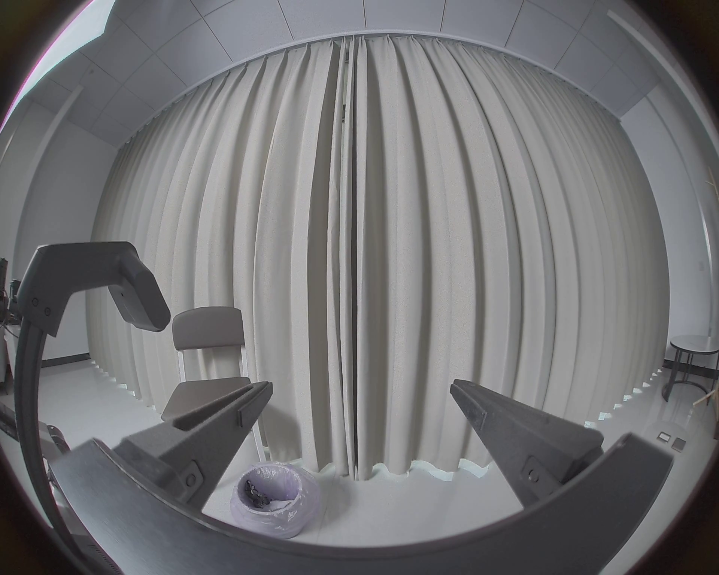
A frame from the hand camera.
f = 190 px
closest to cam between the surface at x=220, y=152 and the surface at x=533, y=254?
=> the surface at x=533, y=254
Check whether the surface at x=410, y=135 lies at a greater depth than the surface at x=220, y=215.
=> no
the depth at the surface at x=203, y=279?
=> 86.2 cm
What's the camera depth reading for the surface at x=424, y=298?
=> 71.0 cm
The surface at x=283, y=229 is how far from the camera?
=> 79.2 cm
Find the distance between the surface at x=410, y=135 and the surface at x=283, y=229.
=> 71.8 cm
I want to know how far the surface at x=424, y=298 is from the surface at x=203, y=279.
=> 109.0 cm
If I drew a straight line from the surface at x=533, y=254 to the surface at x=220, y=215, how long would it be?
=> 152.9 cm
